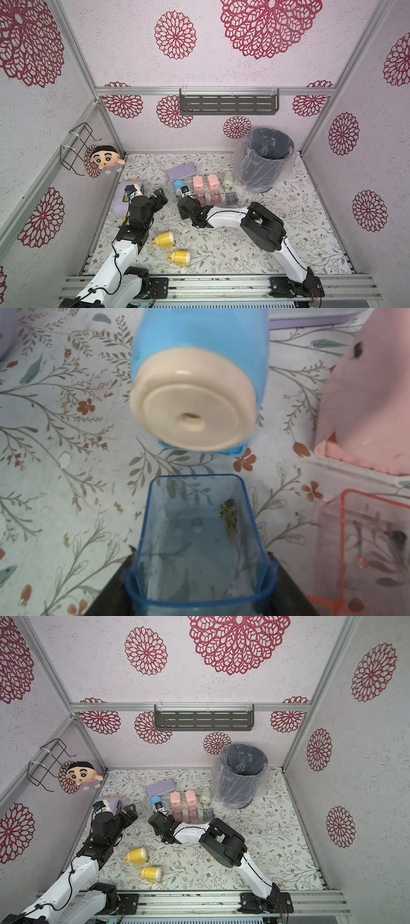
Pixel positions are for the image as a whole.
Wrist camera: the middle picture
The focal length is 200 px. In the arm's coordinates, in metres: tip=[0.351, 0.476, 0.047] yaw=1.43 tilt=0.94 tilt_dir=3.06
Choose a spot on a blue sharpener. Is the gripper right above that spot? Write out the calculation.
Blue sharpener: pixel (197, 365)
Where the gripper would land: (204, 568)
Offset right in the picture ≈ 0.005 m, after correcting for the viewing angle (in raw pixels, the point is left of the landing spot)
Offset up in the picture ≈ 0.053 m
Picture right, in the arm's axes = (cos(yaw), sin(yaw)) = (cos(1.43), sin(1.43)) = (0.140, 0.990)
Picture up, in the arm's axes = (-sin(yaw), cos(yaw)) = (-0.990, 0.140)
Move = offset right · picture right + offset up · picture up = 0.005 · (0.140, 0.990) + 0.053 · (-0.990, 0.140) = (-0.052, 0.012) m
Target = tip + move = (0.351, 0.476) + (-0.052, 0.012) = (0.299, 0.488) m
Distance to move = √((-0.052)² + 0.012²) = 0.053 m
Lined up (within 0.02 m)? 0.053 ≥ 0.02, so no
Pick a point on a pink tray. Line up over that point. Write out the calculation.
Pink tray: pixel (394, 557)
Where the gripper would land: (204, 568)
Offset right in the picture ≈ 0.104 m
Offset up in the picture ≈ 0.005 m
Picture right, in the arm's axes = (cos(yaw), sin(yaw)) = (cos(1.43), sin(1.43)) = (0.140, 0.990)
Picture up, in the arm's axes = (-sin(yaw), cos(yaw)) = (-0.990, 0.140)
Move = offset right · picture right + offset up · picture up = 0.104 · (0.140, 0.990) + 0.005 · (-0.990, 0.140) = (0.010, 0.104) m
Target = tip + move = (0.351, 0.476) + (0.010, 0.104) = (0.361, 0.580) m
Distance to move = √(0.010² + 0.104²) = 0.104 m
Already lined up (within 0.02 m)? 0.104 ≥ 0.02, so no
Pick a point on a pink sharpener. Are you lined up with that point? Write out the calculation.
Pink sharpener: pixel (403, 384)
Where the gripper would land: (204, 568)
Offset right in the picture ≈ 0.073 m
Offset up in the picture ≈ 0.053 m
Picture right, in the arm's axes = (cos(yaw), sin(yaw)) = (cos(1.43), sin(1.43)) = (0.140, 0.990)
Picture up, in the arm's axes = (-sin(yaw), cos(yaw)) = (-0.990, 0.140)
Move = offset right · picture right + offset up · picture up = 0.073 · (0.140, 0.990) + 0.053 · (-0.990, 0.140) = (-0.042, 0.080) m
Target = tip + move = (0.351, 0.476) + (-0.042, 0.080) = (0.309, 0.556) m
Distance to move = √((-0.042)² + 0.080²) = 0.090 m
Lined up (within 0.02 m)? 0.090 ≥ 0.02, so no
